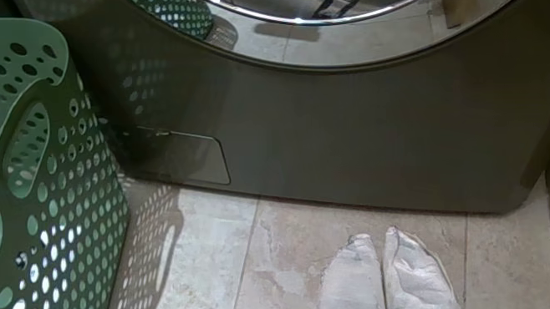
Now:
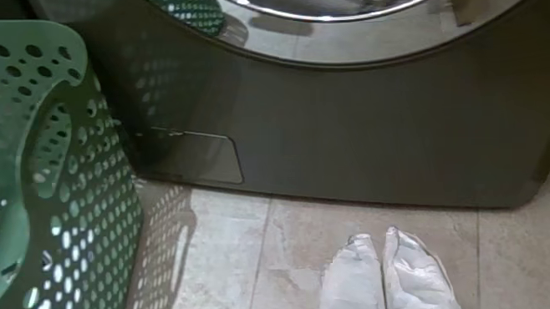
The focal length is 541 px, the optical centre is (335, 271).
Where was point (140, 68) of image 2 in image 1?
[126, 67]
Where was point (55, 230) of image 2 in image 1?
[32, 229]
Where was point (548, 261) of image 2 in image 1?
[536, 268]
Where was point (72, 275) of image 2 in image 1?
[50, 274]
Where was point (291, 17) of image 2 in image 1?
[277, 20]
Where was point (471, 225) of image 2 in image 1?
[459, 231]
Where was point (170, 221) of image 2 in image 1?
[157, 221]
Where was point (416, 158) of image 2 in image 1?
[403, 162]
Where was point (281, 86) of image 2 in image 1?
[266, 88]
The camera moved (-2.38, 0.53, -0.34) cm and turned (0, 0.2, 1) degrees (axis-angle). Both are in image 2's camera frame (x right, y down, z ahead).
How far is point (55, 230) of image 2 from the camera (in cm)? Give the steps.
Match in image 1: (32, 229)
Lens distortion: small
Without the rotation = (32, 229) rotated by (0, -0.2, -1) degrees = (29, 234)
Shift in x = 29 - 55 = -26 px
Pixels from centre = 29 - 335 = -306 px
Depth = (focal length * move right - pixels from centre * move ahead) / shift = (541 * (-2.38) - (-306) * (-0.34)) / (-26) = (-1287.58 - 104.04) / (-26) = -1391.62 / (-26) = 53.5 cm
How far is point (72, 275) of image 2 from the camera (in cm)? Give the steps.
Match in image 1: (50, 274)
Lens distortion: small
Without the rotation = (50, 274) rotated by (0, -0.2, -1) degrees = (48, 279)
Shift in x = 48 - 72 = -24 px
Pixels from centre = 48 - 335 = -287 px
Depth = (focal length * move right - pixels from centre * move ahead) / shift = (541 * (-2.38) - (-287) * (-0.34)) / (-24) = (-1287.58 - 97.58) / (-24) = -1385.16 / (-24) = 57.7 cm
